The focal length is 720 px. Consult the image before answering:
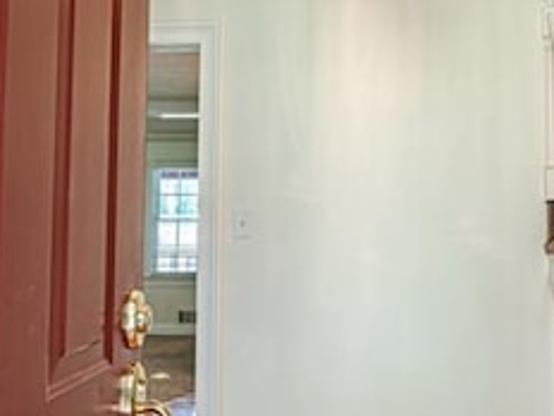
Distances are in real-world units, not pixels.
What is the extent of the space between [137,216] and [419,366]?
82.5 inches

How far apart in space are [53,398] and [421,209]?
7.62 ft

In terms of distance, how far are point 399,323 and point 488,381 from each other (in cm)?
44

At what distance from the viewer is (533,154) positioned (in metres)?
2.93

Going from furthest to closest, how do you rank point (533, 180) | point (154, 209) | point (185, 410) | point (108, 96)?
point (154, 209), point (185, 410), point (533, 180), point (108, 96)

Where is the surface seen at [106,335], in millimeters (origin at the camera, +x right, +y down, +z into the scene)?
(-222, 173, 1019)

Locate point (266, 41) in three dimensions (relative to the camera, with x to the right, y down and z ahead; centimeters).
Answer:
(-3, -71, 315)

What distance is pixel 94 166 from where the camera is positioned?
971mm

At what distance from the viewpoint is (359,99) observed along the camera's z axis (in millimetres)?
3073

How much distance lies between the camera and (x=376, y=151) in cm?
305

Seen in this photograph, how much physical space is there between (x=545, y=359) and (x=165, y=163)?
6.65 m

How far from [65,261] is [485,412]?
243 centimetres

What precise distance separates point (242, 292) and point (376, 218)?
0.65 metres

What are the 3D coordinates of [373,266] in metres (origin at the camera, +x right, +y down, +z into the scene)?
(0.42, 0.25, 3.02)

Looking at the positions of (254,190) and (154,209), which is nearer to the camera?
(254,190)

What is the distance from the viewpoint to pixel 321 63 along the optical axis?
3104 mm

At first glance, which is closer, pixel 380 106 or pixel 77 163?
pixel 77 163

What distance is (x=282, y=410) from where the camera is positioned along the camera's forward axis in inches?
120

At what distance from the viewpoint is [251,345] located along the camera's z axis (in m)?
3.08

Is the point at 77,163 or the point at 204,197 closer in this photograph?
the point at 77,163

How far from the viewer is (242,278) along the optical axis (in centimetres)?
310

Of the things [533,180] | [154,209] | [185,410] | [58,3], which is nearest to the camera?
[58,3]

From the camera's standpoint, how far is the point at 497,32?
9.78 feet
